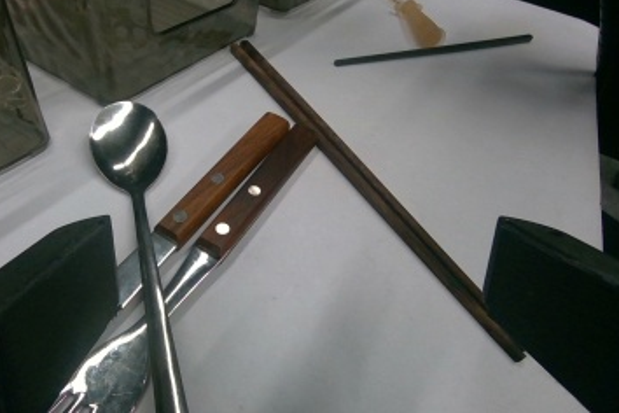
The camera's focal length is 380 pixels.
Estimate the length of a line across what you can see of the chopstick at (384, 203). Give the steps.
Actual size ≈ 24.4 cm
Edges: (239, 45), (523, 355)
Size in the image = √((523 − 239)² + (355 − 45)²) = 420 px
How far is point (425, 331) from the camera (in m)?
0.15
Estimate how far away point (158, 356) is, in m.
0.12
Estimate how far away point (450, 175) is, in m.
0.22
